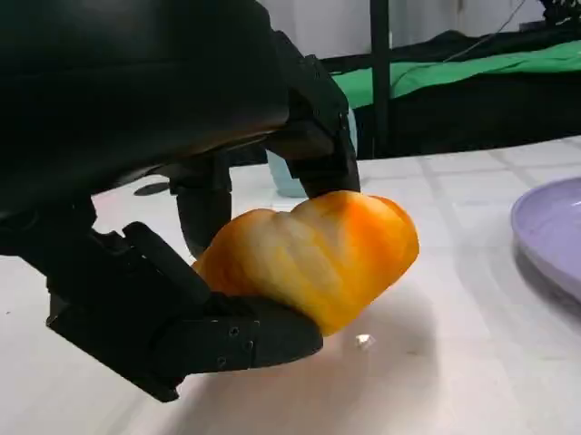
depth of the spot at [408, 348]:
18 centimeters
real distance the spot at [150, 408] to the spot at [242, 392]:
4 centimeters
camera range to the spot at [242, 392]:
17 centimeters
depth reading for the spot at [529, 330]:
17 centimeters
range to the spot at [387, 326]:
19 centimeters
